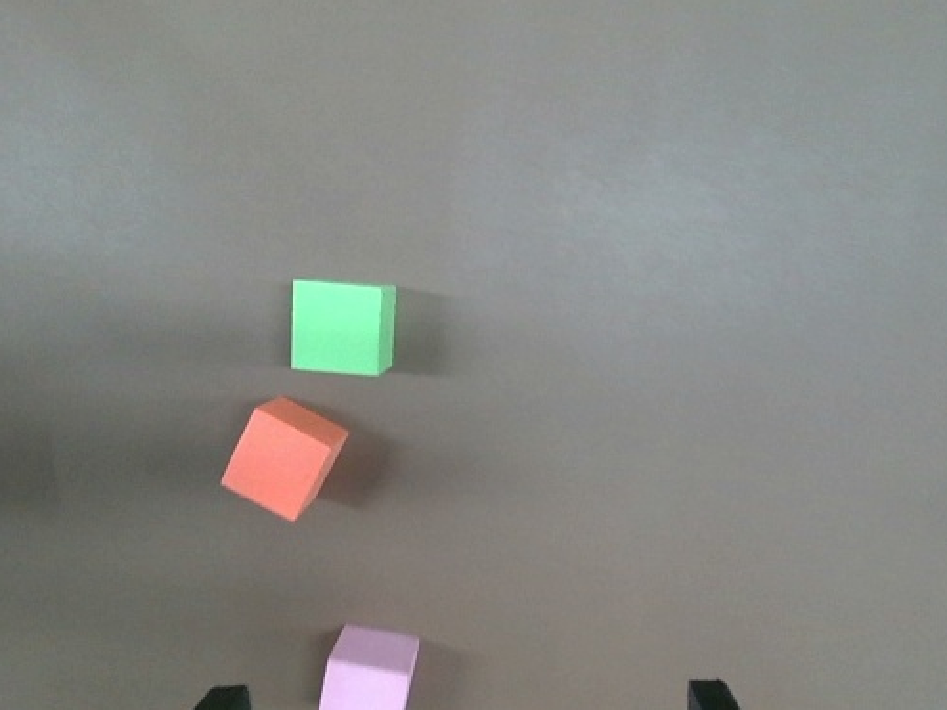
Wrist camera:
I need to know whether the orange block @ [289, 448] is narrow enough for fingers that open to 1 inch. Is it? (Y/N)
N
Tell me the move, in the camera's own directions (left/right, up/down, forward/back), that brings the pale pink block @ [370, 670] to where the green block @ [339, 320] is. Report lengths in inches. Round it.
left 0 inches, up 10 inches, back 2 inches
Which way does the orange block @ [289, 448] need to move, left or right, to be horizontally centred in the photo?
right
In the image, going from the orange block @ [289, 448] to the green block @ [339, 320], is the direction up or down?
up
